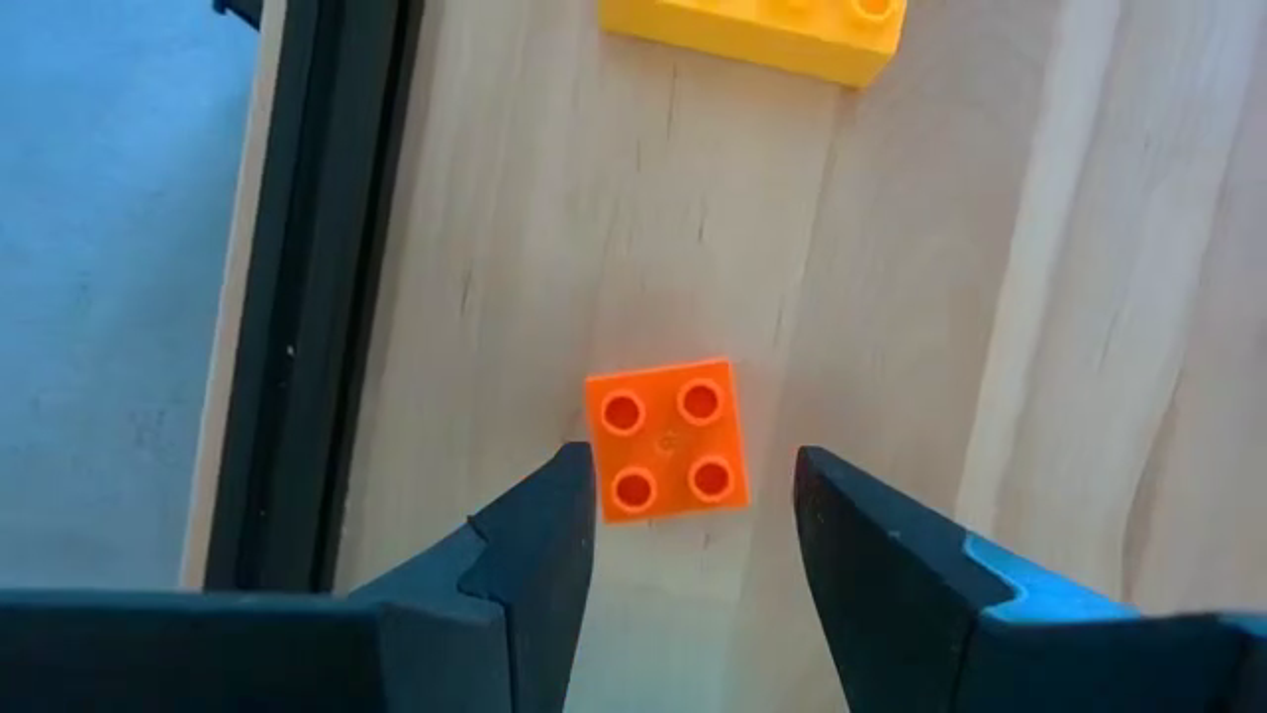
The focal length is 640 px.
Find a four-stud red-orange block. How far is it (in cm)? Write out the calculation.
Pixel: (666, 438)
Opposite edges: (657, 369), (676, 514)
Size in the image = sqrt((676 - 657)^2 + (514 - 369)^2) = 146 px
True size: about 3.1 cm
Distance from the camera = focal length * true size / size in the image = 640 * 3.1 / 146 = 13.6 cm
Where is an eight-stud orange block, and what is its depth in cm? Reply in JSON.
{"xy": [820, 38], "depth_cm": 13.5}
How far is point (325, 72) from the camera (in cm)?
14.3
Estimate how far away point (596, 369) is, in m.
0.16
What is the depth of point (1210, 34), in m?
0.15
